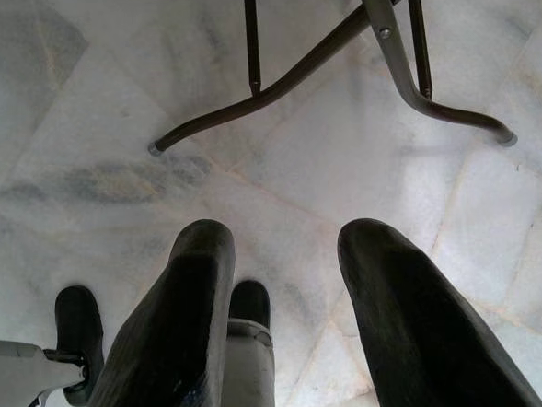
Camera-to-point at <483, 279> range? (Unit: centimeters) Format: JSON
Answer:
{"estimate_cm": 64.1}
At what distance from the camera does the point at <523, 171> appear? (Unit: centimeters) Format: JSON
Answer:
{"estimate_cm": 66.0}
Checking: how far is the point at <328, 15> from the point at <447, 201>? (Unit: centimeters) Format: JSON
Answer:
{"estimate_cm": 40.3}
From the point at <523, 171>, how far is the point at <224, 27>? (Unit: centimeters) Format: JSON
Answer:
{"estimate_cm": 60.4}
